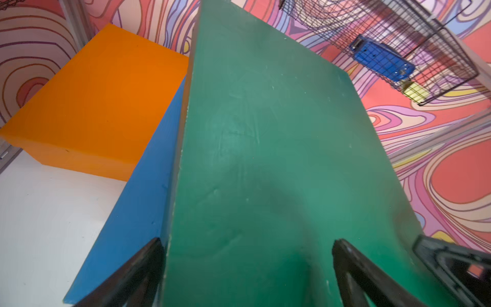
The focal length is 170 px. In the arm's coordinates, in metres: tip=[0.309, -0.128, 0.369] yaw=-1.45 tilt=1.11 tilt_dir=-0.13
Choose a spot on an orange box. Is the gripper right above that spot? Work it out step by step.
Orange box: at (84, 127)
Spot straight below the gripper: (246, 247)
Offset right in the image ≈ -0.205 m
Offset up in the image ≈ 0.194 m
Image right, in the arm's axes = (cos(yaw), sin(yaw)) = (cos(-1.45), sin(-1.45)) = (0.121, -0.993)
Image up, in the arm's axes = (-sin(yaw), cos(yaw)) = (0.993, 0.121)
Move = offset right * image right + offset up * image up = -0.205 * (0.121, -0.993) + 0.194 * (0.993, 0.121) = (0.168, 0.227) m
Goal = tip + move = (0.309, -0.128) + (0.168, 0.227) = (0.477, 0.099) m
Length of the move = sqrt(0.168^2 + 0.227^2) = 0.282 m
Lined up (within 0.02 m)? 0.282 >= 0.02, so no
